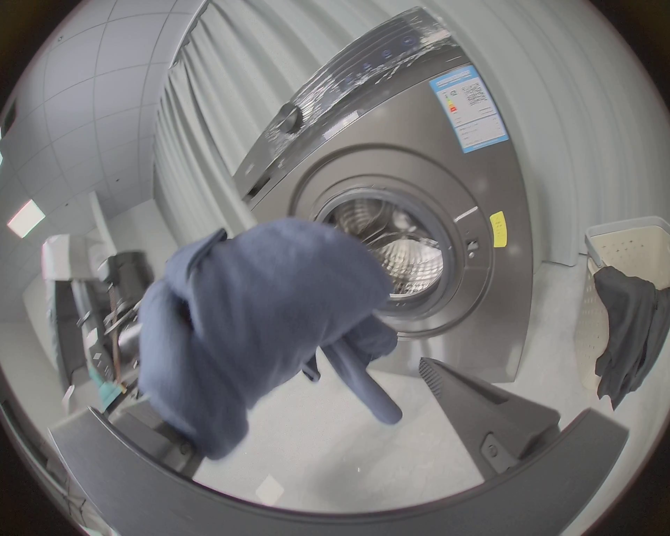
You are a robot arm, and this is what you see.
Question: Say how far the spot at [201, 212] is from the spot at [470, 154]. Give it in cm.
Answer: 184.8 cm

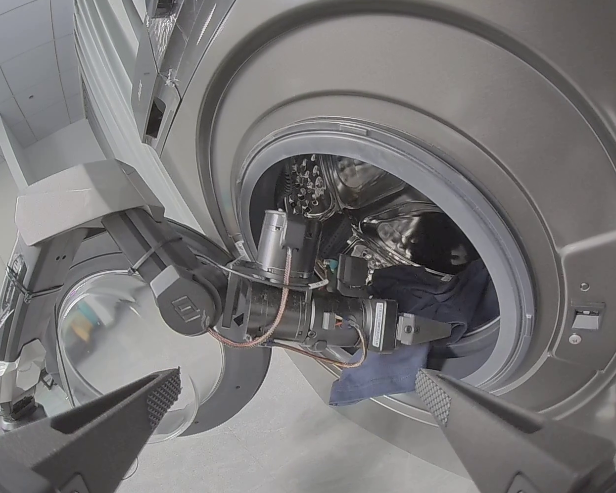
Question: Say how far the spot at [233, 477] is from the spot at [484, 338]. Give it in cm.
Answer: 70.3 cm

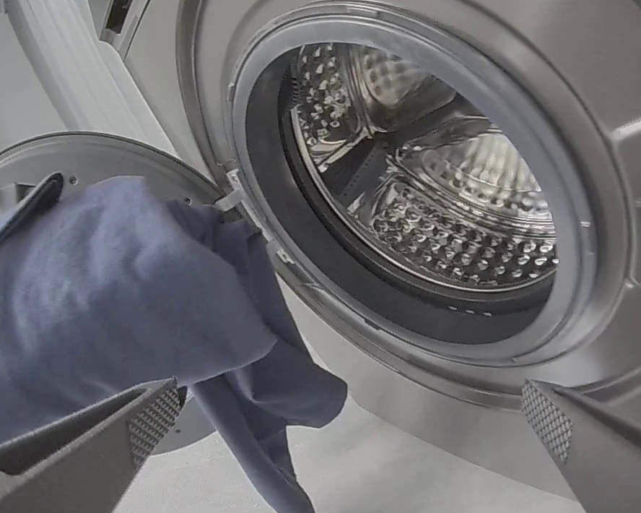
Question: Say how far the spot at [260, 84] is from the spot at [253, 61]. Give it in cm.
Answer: 2.7 cm

